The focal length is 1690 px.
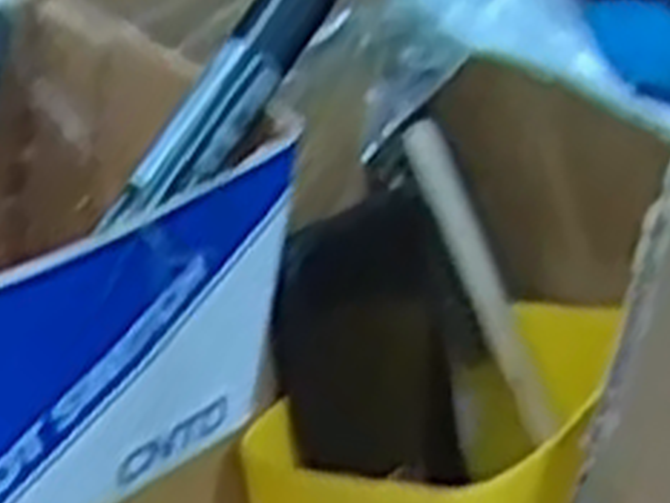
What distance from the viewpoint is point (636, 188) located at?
22.10 inches

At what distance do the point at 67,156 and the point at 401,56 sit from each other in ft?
0.714

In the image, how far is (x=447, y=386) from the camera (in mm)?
576

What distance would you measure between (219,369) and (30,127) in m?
0.078

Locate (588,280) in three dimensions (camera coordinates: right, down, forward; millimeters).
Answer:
(88, 10, 592)

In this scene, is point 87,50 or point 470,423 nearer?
point 87,50

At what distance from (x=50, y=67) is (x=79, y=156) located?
21mm

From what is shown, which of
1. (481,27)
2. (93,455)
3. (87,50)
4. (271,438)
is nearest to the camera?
(93,455)

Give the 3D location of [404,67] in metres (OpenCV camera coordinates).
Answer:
(0.024, -0.063, 0.584)

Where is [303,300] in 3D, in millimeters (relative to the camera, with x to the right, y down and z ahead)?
(-10, 15, 518)

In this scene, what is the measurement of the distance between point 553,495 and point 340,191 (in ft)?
0.521

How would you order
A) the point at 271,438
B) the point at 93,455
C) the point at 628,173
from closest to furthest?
the point at 93,455 < the point at 271,438 < the point at 628,173

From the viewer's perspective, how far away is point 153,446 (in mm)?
346

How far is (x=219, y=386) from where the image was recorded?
1.169 feet

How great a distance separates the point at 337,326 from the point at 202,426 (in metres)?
0.179

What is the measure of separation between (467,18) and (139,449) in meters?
0.744

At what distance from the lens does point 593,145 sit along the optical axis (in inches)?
22.51

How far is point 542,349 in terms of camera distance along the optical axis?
59.5 centimetres

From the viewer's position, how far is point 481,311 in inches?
22.85

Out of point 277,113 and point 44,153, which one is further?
point 44,153

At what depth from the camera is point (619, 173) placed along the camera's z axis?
56.7 centimetres

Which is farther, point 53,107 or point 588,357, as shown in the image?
point 588,357

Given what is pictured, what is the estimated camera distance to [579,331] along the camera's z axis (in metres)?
0.590
